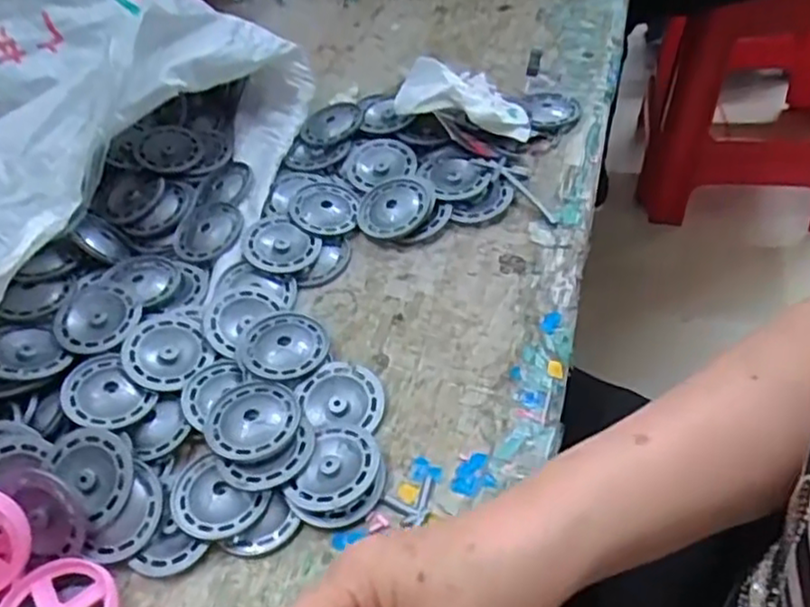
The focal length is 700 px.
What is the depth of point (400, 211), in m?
0.529
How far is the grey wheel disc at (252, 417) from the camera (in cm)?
42.4
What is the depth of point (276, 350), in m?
0.459
